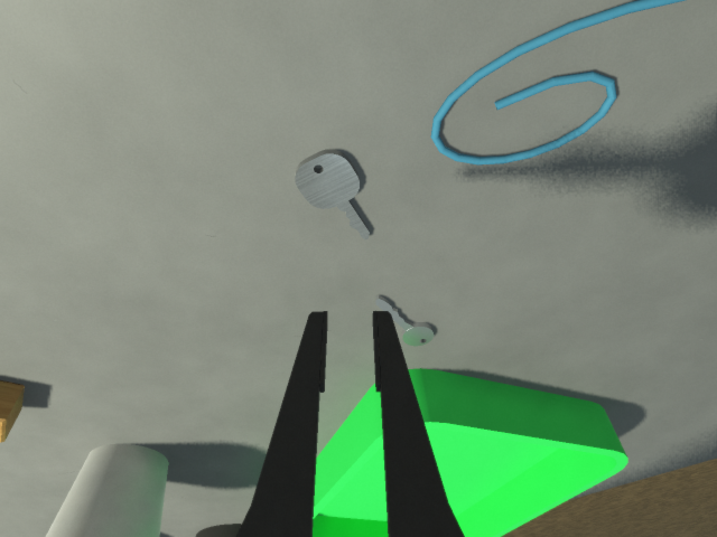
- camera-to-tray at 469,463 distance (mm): 402
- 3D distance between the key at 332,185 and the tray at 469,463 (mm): 314
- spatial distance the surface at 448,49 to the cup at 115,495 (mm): 351
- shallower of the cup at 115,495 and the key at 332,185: key
